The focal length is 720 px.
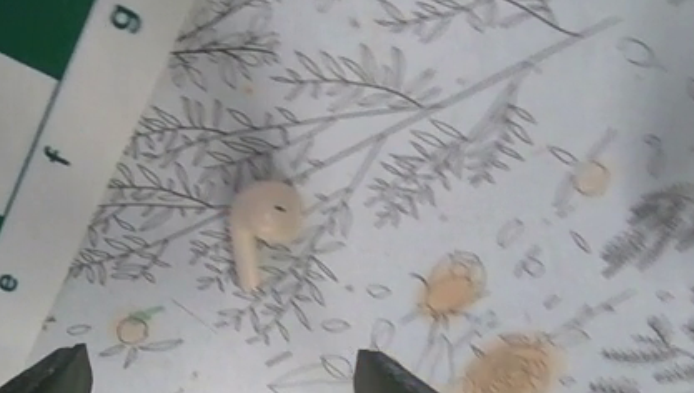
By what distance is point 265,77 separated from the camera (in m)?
0.178

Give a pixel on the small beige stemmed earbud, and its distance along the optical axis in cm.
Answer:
(262, 220), 17.8 cm

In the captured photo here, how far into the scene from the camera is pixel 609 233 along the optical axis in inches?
8.55

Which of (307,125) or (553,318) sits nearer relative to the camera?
(307,125)

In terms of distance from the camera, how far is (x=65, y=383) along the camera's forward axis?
0.118 m

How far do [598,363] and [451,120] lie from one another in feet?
0.313

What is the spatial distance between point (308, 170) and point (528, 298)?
0.078 m

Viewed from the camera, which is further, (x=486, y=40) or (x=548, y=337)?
(x=548, y=337)

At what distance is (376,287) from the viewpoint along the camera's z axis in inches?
8.02

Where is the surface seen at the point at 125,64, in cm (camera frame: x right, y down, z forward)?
(-5.2, -3.1, 16.6)

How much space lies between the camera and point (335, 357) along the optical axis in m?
0.207

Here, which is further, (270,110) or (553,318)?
(553,318)

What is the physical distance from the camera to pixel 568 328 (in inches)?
8.84

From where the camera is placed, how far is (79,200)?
173 millimetres

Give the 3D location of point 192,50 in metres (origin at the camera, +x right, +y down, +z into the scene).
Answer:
(-0.037, -0.034, 0.171)

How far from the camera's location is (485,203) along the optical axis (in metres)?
0.204

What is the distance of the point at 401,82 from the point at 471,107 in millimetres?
20

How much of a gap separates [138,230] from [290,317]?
4.9cm
